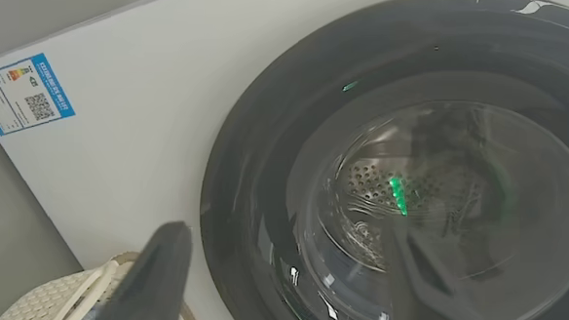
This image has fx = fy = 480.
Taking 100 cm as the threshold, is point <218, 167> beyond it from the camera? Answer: no
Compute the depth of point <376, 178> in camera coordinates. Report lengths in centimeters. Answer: Roughly 52.4 cm.
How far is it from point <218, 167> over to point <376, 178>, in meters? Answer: 0.175 m or so.
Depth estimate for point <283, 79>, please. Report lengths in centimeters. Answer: 42.1 cm.
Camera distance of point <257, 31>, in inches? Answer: Point <257, 31> sits about 17.2 in away.
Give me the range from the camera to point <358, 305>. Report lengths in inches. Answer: Looks like 22.8 in.
